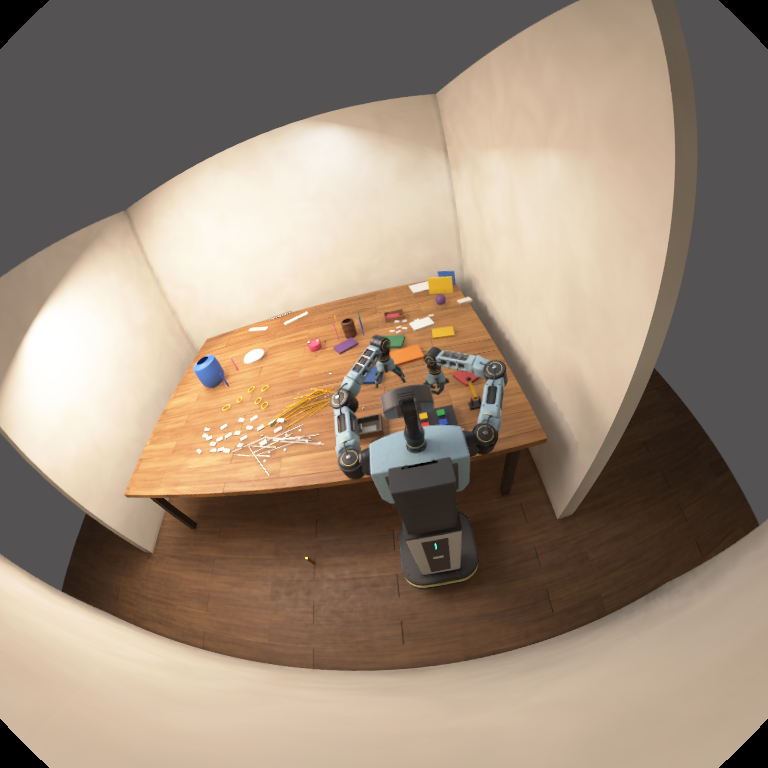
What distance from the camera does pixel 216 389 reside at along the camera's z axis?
7.655ft

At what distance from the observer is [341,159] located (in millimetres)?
2251

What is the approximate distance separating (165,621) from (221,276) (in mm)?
3383

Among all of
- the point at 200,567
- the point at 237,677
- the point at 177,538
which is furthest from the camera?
the point at 177,538

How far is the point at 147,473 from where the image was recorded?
1.746 meters

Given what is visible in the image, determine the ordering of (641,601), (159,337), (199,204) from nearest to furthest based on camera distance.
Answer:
(641,601), (199,204), (159,337)

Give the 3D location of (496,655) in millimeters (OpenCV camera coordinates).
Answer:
(606, 1464, 1115)

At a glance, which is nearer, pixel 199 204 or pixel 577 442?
pixel 577 442

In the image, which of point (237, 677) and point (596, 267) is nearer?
point (237, 677)

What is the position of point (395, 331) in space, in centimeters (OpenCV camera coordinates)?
(9.0, -40.9, 236.9)

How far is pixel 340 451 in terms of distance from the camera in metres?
1.067

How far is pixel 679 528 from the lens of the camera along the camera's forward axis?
1268 millimetres

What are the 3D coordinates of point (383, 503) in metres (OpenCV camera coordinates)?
(-0.004, 0.864, 2.106)

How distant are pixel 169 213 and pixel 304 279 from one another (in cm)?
172.2

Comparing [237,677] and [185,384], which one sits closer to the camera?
[237,677]

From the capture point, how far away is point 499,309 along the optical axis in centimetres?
225.0

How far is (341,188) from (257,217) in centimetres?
86.9

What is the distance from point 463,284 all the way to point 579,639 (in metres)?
3.227

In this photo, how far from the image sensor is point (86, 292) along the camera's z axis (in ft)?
5.698

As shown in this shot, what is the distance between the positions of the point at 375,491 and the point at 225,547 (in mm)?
1332

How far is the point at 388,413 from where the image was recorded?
0.876 meters

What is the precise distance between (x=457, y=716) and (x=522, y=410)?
1466 mm

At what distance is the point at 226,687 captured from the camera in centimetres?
42.8
